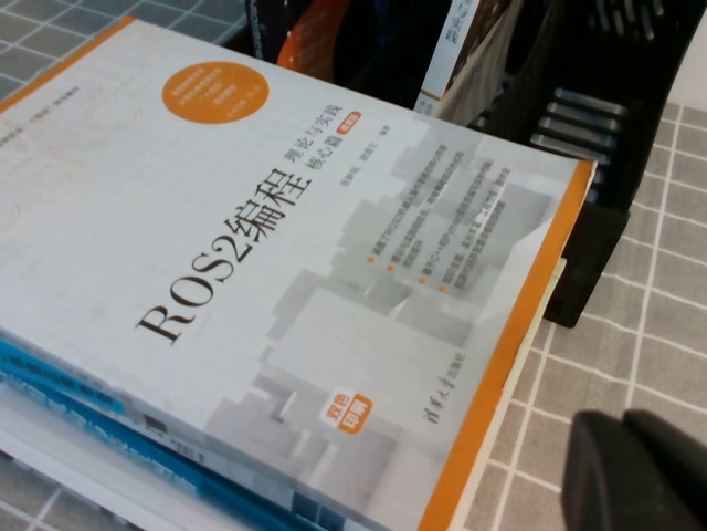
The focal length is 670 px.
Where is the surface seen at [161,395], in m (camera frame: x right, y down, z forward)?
(-0.063, 0.038, 0.224)

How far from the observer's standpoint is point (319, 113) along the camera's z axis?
32.1cm

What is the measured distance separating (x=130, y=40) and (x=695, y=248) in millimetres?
371

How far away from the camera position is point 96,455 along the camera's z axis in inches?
10.33

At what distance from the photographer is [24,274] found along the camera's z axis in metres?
0.252

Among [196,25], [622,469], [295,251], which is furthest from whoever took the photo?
[196,25]

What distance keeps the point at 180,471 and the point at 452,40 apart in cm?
22.9

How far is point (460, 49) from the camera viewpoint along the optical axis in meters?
0.323

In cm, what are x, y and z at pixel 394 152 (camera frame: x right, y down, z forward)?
(2.0, -5.8, 30.5)

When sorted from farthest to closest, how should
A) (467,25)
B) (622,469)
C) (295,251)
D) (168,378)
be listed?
(467,25), (295,251), (168,378), (622,469)

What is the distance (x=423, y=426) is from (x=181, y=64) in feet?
0.742

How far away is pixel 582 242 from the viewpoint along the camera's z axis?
347 mm

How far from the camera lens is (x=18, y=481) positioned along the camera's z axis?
32.0 centimetres

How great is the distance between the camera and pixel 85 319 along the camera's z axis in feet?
0.791

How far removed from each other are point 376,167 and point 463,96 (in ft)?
0.431

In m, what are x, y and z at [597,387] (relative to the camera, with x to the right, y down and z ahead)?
(0.136, 0.060, 0.374)

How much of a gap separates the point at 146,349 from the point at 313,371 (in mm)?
59

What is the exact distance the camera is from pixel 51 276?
0.252 meters

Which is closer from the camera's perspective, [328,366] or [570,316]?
[328,366]

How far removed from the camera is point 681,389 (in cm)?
37.6

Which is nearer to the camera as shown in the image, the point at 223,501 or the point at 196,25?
the point at 223,501

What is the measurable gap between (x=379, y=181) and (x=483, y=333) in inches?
3.36

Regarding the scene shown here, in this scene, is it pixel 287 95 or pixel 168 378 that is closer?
pixel 168 378
